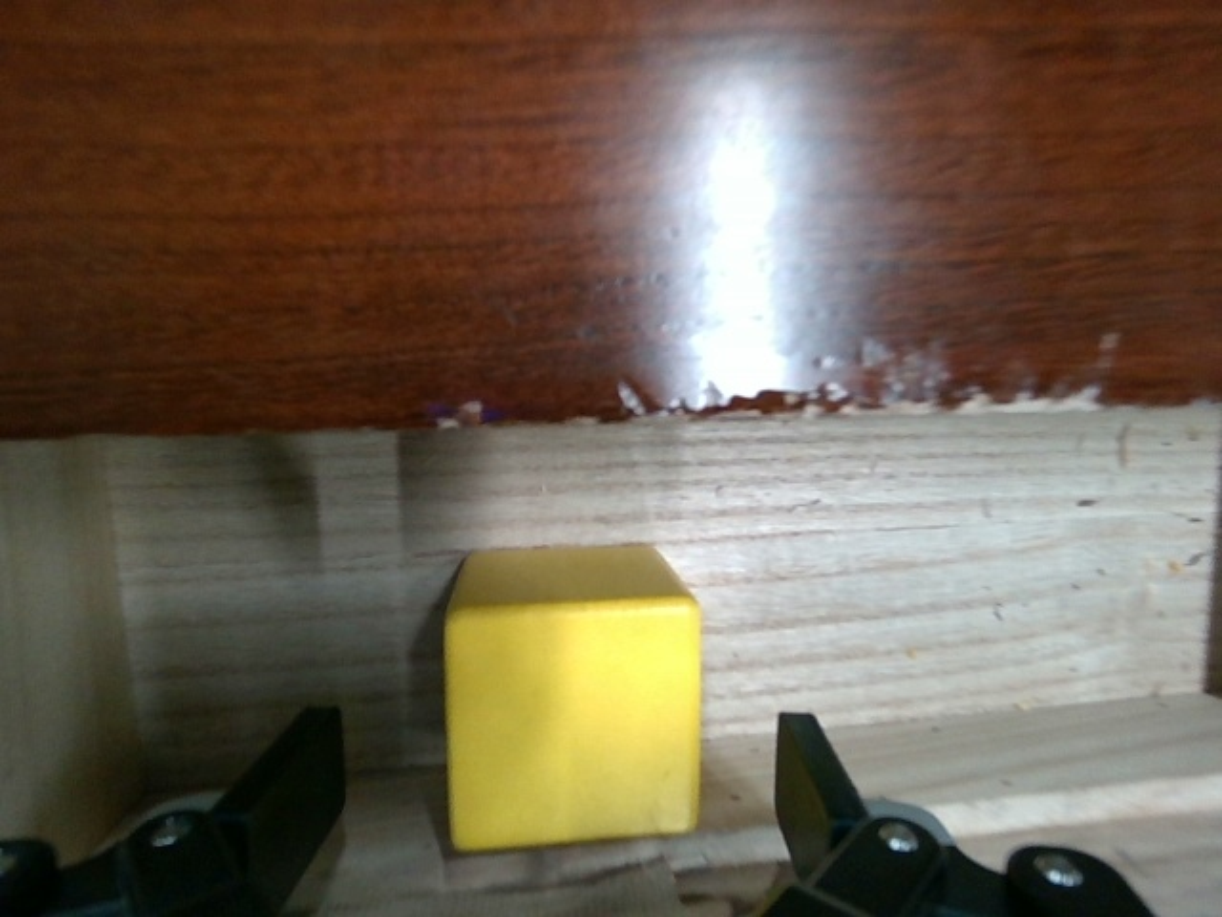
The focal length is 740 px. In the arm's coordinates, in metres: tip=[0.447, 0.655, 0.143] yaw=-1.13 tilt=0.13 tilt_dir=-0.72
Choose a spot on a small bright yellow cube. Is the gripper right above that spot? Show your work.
Small bright yellow cube: pixel (571, 692)
Going straight down, the gripper lands at: (567, 730)
Gap right in the image ≈ 0.001 m
Gap up in the image ≈ 0.013 m
Image right, in the arm's axes = (cos(yaw), sin(yaw)) = (cos(-1.13), sin(-1.13)) = (0.427, -0.904)
Image up, in the arm's axes = (-sin(yaw), cos(yaw)) = (0.904, 0.427)
Move = gap right × image right + gap up × image up = 0.001 × (0.427, -0.904) + 0.013 × (0.904, 0.427) = (0.012, 0.005) m
Target = tip + move = (0.447, 0.655) + (0.012, 0.005) = (0.459, 0.660) m
Length of the move = √(0.012² + 0.005²) = 0.013 m
Lined up (within 0.02 m)? 0.013 < 0.02, so yes
